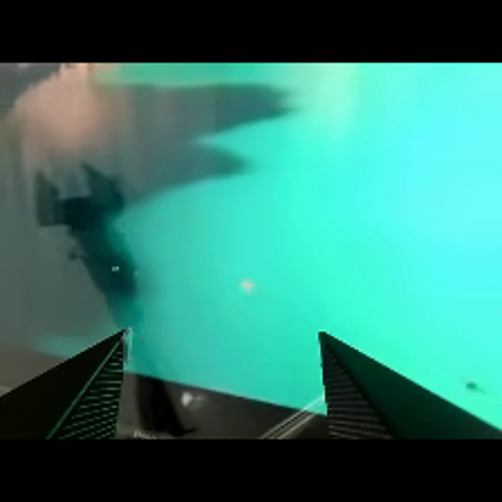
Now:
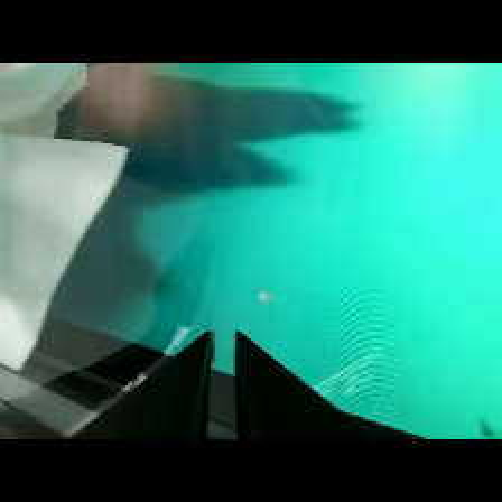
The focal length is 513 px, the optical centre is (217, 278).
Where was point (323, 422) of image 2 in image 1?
on the gripper
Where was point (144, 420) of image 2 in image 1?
on the gripper
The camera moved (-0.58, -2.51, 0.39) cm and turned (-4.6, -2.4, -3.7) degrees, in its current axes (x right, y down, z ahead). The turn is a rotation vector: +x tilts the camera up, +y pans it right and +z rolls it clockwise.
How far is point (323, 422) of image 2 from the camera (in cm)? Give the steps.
In image 1: it moves with the camera, so can't triangulate
Estimated depth: about 12.8 cm
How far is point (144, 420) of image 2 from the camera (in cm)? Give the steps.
In image 1: it moves with the camera, so can't triangulate
Estimated depth: about 13.0 cm
